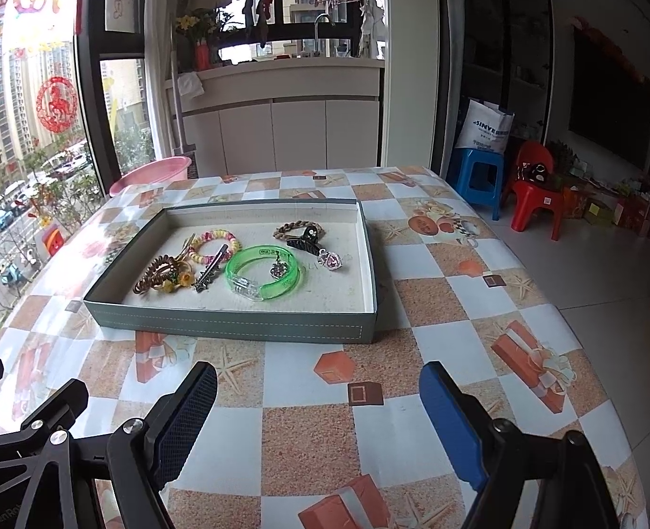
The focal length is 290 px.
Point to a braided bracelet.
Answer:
(298, 228)

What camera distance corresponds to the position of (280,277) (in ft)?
0.948

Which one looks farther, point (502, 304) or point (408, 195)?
point (408, 195)

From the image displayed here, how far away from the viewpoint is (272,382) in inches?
8.05

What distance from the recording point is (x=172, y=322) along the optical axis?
22.6 cm

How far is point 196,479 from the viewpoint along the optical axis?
0.452 ft

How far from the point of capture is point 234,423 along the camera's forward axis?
6.89 inches

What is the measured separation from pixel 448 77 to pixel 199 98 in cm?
129.4

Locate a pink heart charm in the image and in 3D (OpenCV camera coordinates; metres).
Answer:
(330, 261), at (0.006, -0.003, 0.308)

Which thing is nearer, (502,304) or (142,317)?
(142,317)

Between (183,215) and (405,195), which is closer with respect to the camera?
(183,215)

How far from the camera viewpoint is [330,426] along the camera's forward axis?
17.6cm

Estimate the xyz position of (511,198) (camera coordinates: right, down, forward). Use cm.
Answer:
(142.2, -53.0, 187.0)

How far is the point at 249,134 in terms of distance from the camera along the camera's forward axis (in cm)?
146.1

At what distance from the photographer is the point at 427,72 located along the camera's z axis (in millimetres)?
1170

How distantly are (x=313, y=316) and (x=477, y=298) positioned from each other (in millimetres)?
178

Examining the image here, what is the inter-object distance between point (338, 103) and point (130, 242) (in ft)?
4.560

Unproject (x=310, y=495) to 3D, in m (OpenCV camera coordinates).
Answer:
(-0.008, 0.139, 0.135)

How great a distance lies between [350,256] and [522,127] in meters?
2.161
